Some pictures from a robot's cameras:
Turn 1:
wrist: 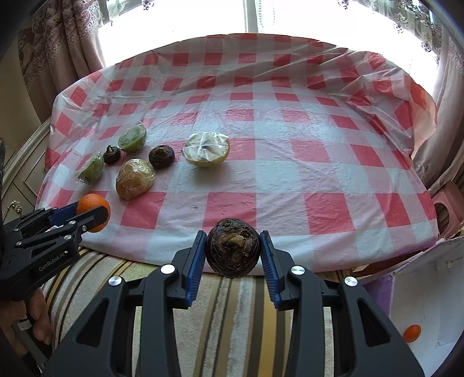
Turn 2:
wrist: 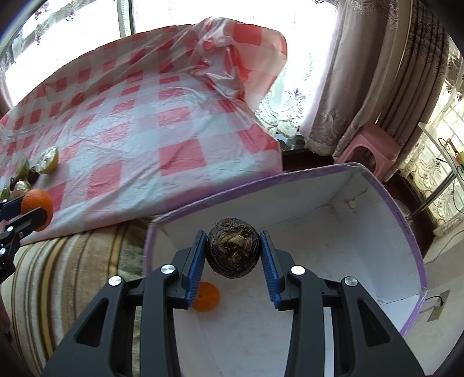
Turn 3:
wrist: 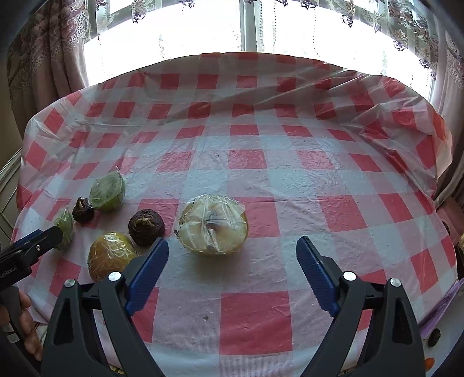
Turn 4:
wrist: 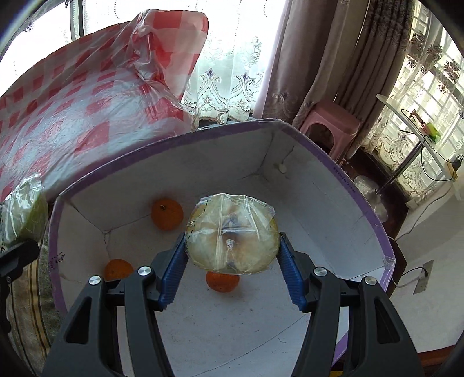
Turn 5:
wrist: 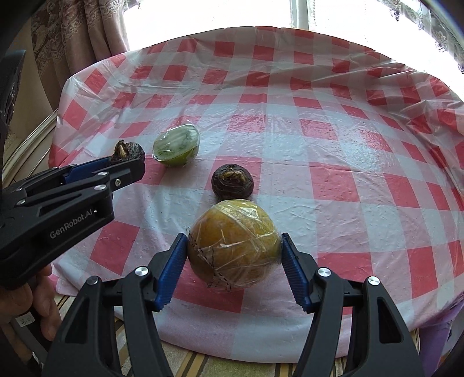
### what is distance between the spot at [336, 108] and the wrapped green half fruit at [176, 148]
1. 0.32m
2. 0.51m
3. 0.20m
1. 0.32m

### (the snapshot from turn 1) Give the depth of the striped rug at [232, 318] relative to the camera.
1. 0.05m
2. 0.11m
2. 0.11m

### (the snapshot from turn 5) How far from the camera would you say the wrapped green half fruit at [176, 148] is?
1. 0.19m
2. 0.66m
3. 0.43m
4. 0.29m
1. 0.19m

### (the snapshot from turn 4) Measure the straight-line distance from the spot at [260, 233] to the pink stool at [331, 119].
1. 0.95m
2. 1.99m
1. 0.95m

